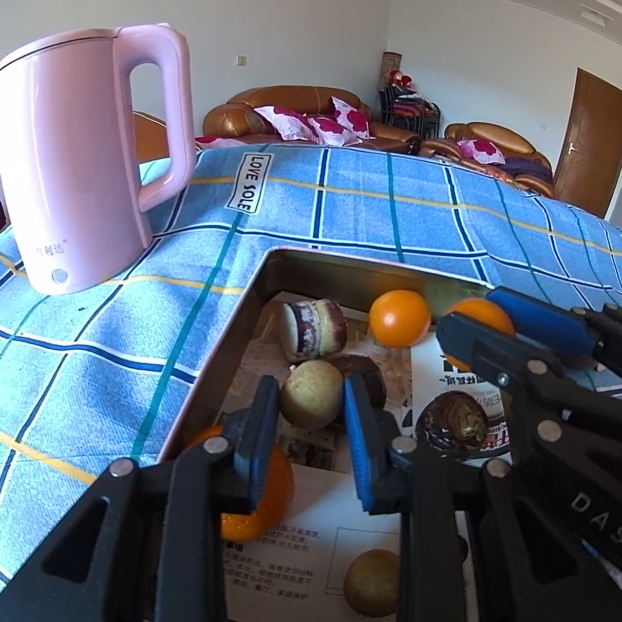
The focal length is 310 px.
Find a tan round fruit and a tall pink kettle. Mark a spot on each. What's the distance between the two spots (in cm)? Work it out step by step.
Tan round fruit: at (313, 389), depth ≈ 11.2 cm
Tall pink kettle: at (78, 204), depth ≈ 18.5 cm
Gap in the image plane ≈ 21.1 cm
Depth gap = 18.5 − 11.2 = 7.3 cm
Distance = √(gap in the image plane² + depth gap²) = √(21.1² + 7.3²) = 22.3 cm
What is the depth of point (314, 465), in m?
0.13
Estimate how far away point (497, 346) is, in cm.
9.5
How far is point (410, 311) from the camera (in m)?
0.18
